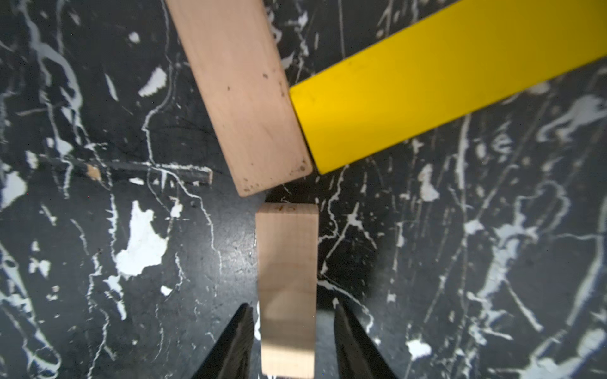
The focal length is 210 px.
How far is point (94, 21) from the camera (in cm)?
8.9
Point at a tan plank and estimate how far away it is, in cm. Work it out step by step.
Pixel: (285, 223)
Endpoints: (258, 289), (315, 291)
Size in the image = sqrt((315 - 258)^2 + (291 - 289)^2) = 57 px
Real size ≈ 2.4 cm
Depth = focal length * real size / size in the image = 210 * 2.4 / 57 = 8.8 cm
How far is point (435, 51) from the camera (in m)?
0.064
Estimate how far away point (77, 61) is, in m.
0.093
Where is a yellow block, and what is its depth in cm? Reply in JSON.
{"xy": [487, 48], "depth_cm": 6.2}
